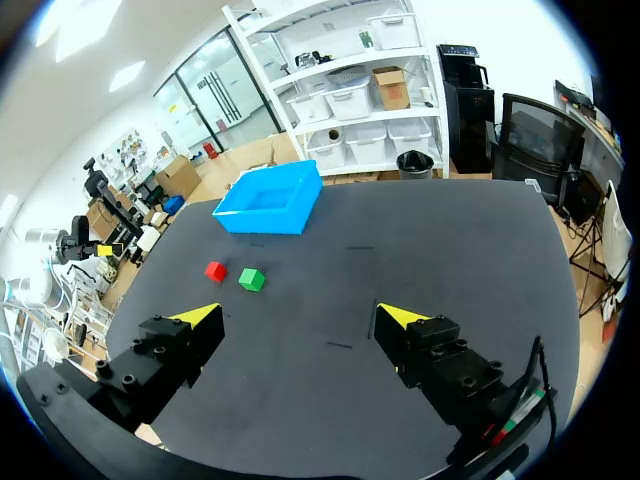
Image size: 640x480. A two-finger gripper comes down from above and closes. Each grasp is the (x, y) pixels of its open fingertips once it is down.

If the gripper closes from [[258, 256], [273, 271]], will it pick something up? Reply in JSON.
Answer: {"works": false, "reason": "misses"}

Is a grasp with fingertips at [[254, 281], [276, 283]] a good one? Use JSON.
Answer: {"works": false, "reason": "finger_hits_object"}

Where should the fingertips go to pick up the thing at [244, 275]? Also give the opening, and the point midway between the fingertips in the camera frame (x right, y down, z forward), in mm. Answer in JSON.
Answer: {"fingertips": [[247, 300], [266, 265]], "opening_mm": 75, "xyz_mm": [-91, 87, 364]}

